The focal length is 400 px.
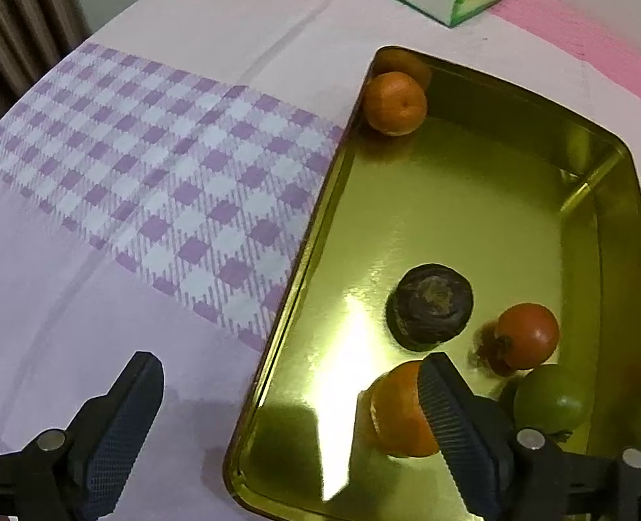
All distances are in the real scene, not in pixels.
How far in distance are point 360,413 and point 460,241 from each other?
10.4cm

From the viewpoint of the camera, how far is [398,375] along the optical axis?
0.152 metres

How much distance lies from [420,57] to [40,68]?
1.053 m

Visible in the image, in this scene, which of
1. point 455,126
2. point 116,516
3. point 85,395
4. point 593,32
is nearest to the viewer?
point 116,516

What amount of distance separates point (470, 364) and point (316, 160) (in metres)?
0.137

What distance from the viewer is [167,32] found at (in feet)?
0.897

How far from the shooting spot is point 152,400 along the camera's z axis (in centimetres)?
9.8

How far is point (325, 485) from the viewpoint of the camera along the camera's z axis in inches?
6.06

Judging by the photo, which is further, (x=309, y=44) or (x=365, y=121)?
(x=309, y=44)

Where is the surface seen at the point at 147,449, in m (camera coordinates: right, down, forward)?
(-0.076, 0.086, 0.154)

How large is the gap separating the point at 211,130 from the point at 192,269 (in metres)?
0.091

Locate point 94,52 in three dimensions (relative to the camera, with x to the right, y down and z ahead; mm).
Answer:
(-184, -173, 262)

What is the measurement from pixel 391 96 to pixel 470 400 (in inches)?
6.82

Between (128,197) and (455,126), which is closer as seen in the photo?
(128,197)

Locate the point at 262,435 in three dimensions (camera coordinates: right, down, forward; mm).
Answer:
(-24, 76, 161)

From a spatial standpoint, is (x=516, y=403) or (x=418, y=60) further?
(x=418, y=60)

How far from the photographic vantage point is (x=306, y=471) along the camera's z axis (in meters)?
0.156

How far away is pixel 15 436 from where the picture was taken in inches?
5.71

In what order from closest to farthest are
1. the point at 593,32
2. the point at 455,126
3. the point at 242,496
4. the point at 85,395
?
the point at 242,496 → the point at 85,395 → the point at 455,126 → the point at 593,32

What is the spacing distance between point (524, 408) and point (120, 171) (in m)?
0.248

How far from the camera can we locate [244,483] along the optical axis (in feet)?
0.494

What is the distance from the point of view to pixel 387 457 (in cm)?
16.1

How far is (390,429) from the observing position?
0.475 ft
